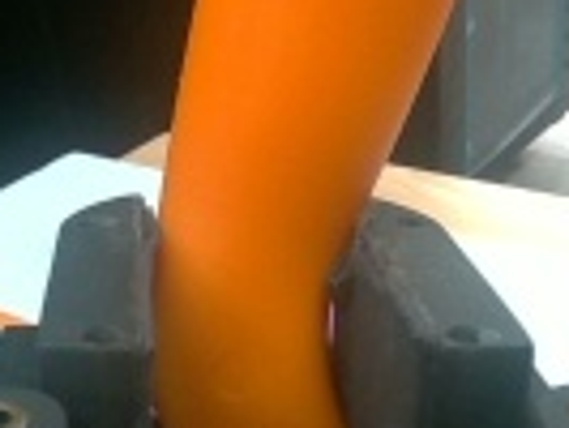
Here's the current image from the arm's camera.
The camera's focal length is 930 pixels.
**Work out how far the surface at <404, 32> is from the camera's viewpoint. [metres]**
0.085 metres

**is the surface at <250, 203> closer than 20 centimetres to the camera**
yes

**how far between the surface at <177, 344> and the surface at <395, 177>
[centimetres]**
52.4 centimetres

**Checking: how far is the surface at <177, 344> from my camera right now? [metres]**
0.094 metres

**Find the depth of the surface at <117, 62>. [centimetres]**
154.6 centimetres

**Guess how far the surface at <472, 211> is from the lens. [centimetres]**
55.4 centimetres

